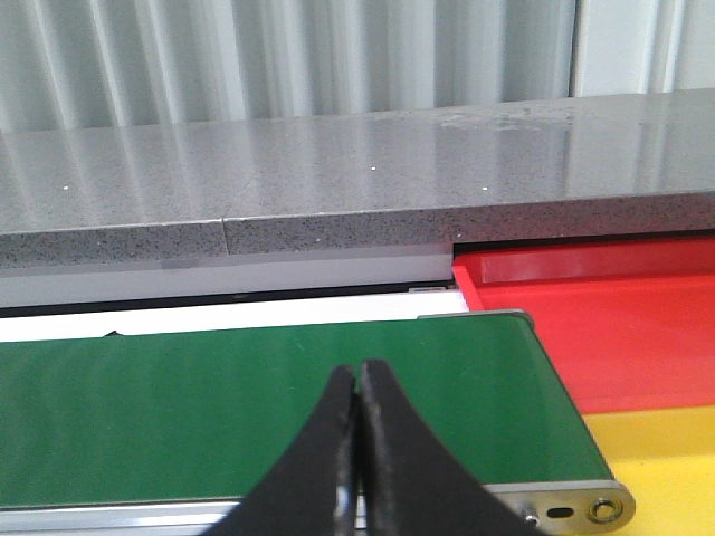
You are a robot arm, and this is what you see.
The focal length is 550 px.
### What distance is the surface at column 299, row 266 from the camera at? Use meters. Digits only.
0.563

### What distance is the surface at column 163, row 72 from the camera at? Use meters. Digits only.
1.080

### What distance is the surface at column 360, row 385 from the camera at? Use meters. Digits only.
0.103

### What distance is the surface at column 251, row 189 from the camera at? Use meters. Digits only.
0.618

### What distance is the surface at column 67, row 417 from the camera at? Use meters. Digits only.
0.311

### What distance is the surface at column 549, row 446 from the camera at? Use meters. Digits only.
0.268

